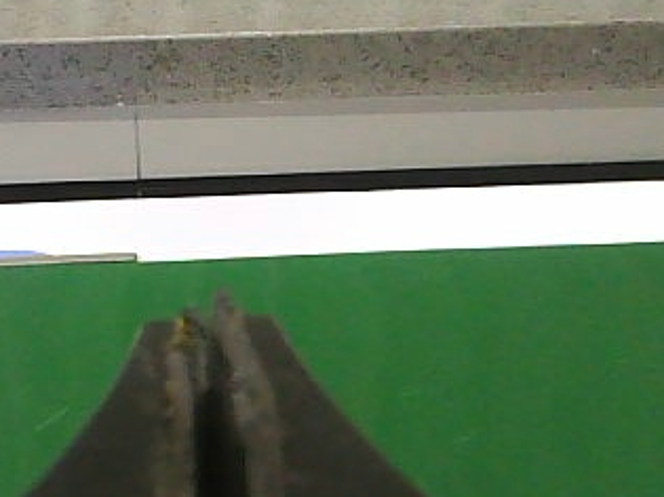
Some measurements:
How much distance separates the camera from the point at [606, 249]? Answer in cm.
Estimated at 39.2 cm.
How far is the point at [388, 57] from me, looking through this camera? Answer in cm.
It's 52.8 cm away.
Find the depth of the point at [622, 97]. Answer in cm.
Around 55.8 cm.
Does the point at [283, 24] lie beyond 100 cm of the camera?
no
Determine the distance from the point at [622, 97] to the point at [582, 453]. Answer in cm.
Just about 30.5 cm.
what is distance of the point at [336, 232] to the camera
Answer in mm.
Roughly 515 mm.
